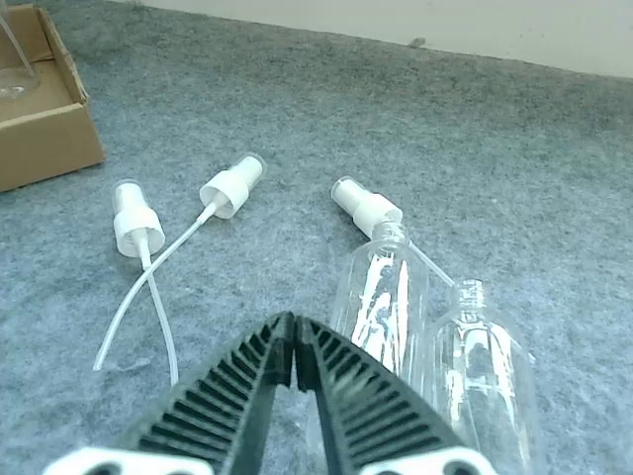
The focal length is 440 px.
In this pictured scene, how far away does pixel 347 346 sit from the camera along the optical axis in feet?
0.363

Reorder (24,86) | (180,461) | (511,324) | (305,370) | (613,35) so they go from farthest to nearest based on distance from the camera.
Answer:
(613,35) → (24,86) → (511,324) → (305,370) → (180,461)

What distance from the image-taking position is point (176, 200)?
0.868 ft

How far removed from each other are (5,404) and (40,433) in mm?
22

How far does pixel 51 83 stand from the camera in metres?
0.333

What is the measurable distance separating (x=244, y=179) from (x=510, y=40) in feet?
0.942

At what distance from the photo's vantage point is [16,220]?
0.247 metres

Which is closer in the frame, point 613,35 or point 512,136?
point 512,136

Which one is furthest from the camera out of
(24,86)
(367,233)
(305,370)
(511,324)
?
(24,86)

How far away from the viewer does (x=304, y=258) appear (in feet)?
0.794

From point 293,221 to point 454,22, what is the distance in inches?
10.21

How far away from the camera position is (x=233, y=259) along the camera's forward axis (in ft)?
0.782

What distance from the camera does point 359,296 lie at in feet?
0.651

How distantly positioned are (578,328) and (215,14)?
0.403 m

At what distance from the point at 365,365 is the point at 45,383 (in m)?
0.157

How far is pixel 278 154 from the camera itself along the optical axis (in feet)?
0.980

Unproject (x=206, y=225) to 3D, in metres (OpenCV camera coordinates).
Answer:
(-0.069, -0.007, 0.254)

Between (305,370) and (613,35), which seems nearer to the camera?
(305,370)

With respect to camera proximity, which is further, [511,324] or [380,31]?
[380,31]

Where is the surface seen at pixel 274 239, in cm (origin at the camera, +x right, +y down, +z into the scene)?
(-3.0, 0.1, 24.9)

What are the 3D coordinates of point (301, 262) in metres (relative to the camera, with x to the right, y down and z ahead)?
(-0.014, 0.013, 0.240)

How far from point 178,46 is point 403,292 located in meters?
0.314

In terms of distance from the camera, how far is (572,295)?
0.237 meters
